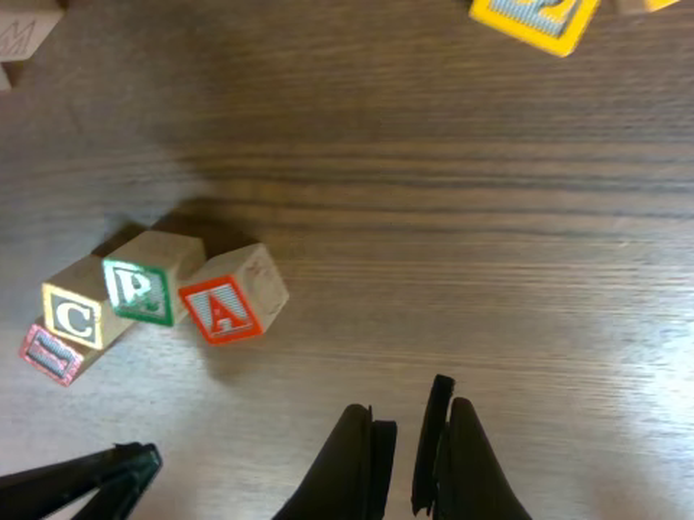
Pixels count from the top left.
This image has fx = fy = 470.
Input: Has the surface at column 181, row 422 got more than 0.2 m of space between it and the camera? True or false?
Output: true
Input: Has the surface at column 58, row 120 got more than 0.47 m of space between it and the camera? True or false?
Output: false
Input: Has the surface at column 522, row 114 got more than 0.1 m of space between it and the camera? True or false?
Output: true
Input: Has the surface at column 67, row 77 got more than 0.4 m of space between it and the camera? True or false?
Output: false
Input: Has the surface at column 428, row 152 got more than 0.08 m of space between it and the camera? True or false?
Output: true
